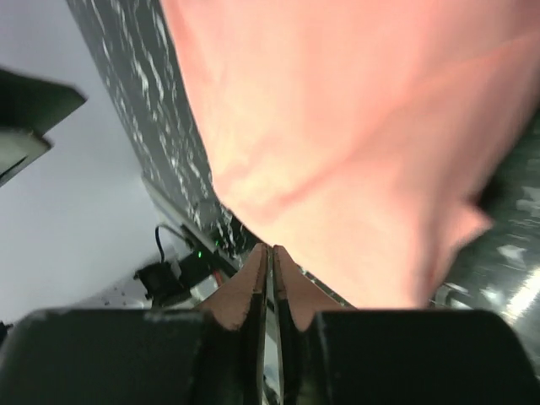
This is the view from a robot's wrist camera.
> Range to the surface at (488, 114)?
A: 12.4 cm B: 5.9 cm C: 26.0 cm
A: 12.4 cm
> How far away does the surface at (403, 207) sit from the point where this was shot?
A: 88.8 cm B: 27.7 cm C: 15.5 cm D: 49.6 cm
C: 15.5 cm
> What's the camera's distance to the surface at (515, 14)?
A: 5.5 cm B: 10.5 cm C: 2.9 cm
B: 10.5 cm
